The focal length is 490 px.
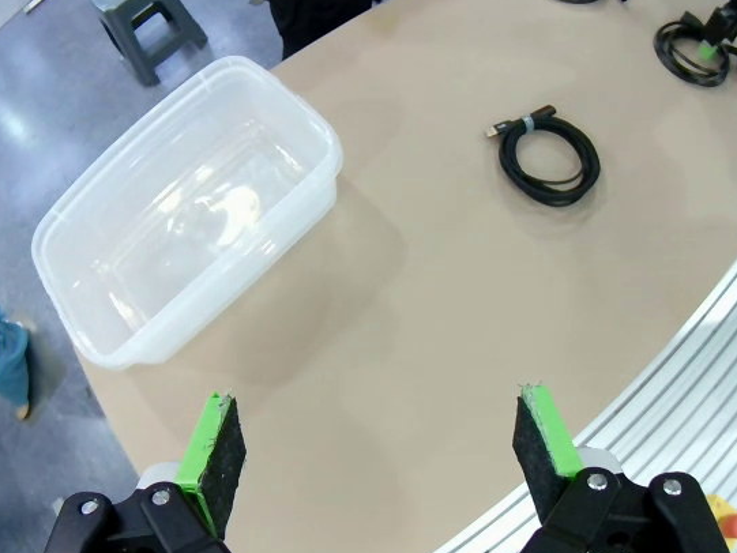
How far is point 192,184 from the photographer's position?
0.584m

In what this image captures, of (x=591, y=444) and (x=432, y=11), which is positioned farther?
(x=432, y=11)

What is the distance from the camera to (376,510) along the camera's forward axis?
462mm

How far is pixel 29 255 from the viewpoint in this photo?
1.649 m

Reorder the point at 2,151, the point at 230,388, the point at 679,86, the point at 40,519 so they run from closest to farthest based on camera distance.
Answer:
1. the point at 230,388
2. the point at 679,86
3. the point at 40,519
4. the point at 2,151

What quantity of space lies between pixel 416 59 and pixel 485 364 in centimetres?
40.8

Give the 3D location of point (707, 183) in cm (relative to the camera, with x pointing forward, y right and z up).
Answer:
(52.5, 43.7, 12.1)

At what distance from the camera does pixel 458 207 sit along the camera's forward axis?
55.0cm

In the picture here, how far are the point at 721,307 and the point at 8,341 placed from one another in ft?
6.467

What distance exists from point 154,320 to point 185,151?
0.777 feet

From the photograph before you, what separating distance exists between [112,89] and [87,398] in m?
1.295

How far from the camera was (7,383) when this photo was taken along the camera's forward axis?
4.460ft

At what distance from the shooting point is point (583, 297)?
1.649ft

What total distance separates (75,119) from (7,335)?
3.228 feet

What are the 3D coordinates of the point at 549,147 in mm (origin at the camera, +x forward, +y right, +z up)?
(560, 220, 157)

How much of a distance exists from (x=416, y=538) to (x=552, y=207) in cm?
39.0

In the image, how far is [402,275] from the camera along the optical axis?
533mm

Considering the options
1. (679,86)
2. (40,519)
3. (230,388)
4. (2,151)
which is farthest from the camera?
(2,151)

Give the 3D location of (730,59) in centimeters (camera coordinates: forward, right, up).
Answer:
(58.1, 57.7, 34.8)

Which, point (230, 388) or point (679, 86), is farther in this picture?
point (679, 86)

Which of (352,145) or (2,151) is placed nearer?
(352,145)

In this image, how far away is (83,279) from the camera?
1.711 feet

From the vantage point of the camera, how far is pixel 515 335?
50.0 centimetres
